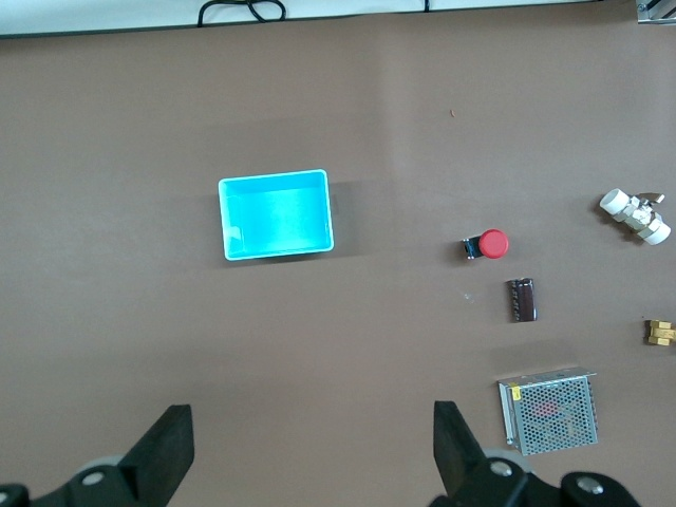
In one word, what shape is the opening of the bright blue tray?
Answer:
Rectangular
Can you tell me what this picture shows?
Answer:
A robot gripper is above a brownish-grey surface holding an empty blue tray, a red push button, a dark cylinder, a valve with white caps, a brass fitting and a perforated metal case.
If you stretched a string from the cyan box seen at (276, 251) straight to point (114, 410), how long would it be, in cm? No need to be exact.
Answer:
About 34 centimetres.
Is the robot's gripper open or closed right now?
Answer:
It is open.
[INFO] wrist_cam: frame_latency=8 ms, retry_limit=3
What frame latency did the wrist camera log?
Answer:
The logged frame latency was 8 ms.
